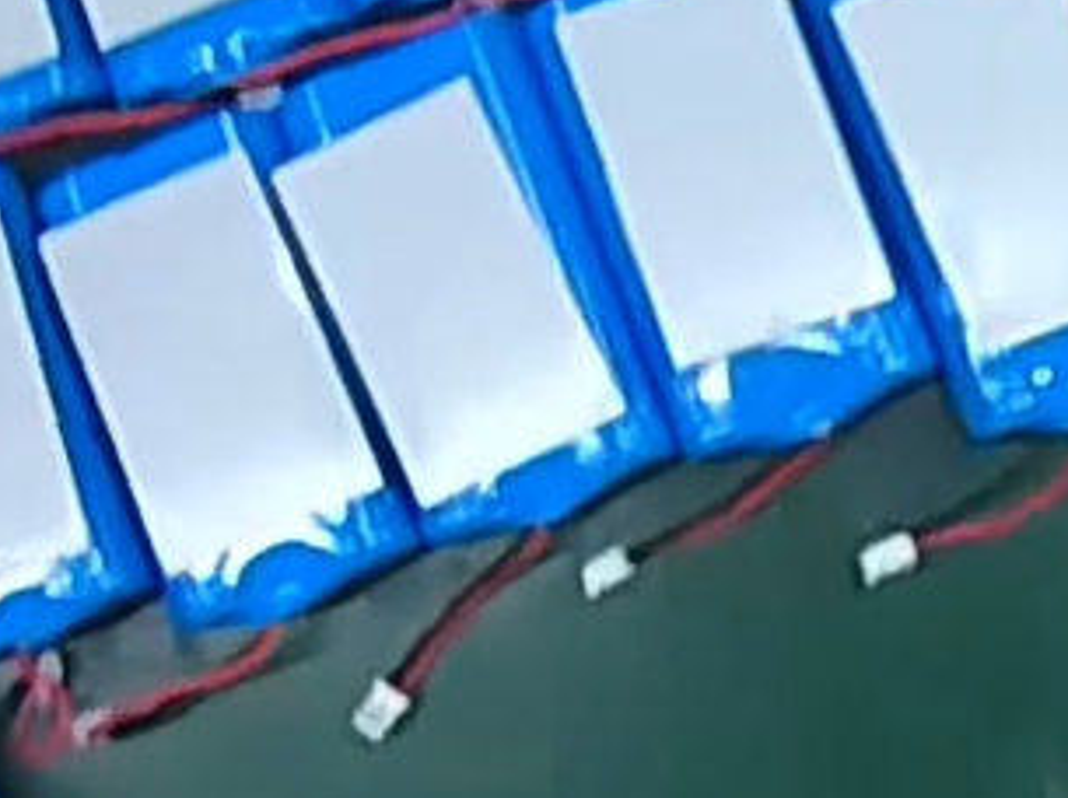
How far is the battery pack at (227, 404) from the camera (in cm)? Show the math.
Edges: (133, 153), (309, 610)
Actual size ≈ 6.8 cm
Apparent size = √((309 − 133)² + (610 − 153)²) = 490 px
Focal length ≈ 2260 px
Distance from the camera = focal length × actual size / apparent size = 2260 × 6.8 / 490 = 31.4 cm
